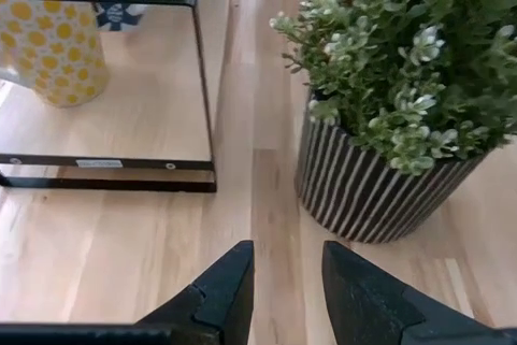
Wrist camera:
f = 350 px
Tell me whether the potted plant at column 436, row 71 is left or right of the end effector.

right

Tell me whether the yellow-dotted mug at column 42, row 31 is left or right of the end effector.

left

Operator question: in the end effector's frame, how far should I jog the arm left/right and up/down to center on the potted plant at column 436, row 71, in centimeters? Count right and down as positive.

8, -6

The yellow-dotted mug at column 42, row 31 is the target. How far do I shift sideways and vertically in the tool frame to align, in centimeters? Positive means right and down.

-17, -8

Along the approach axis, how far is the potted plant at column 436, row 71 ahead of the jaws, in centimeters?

9

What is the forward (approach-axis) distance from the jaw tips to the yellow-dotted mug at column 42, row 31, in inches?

7

